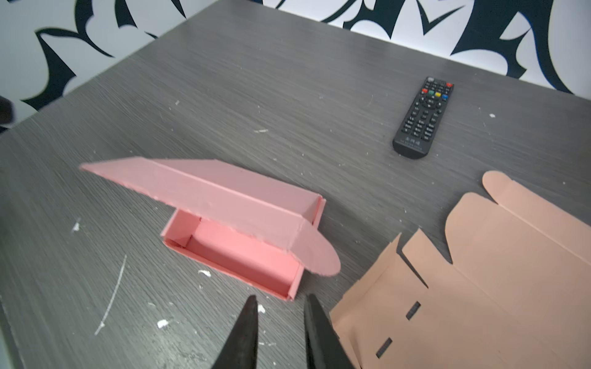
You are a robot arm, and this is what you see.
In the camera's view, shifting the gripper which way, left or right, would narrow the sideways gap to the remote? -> right
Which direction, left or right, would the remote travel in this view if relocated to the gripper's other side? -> left
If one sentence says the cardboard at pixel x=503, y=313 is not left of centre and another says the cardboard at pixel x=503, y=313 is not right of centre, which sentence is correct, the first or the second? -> the first
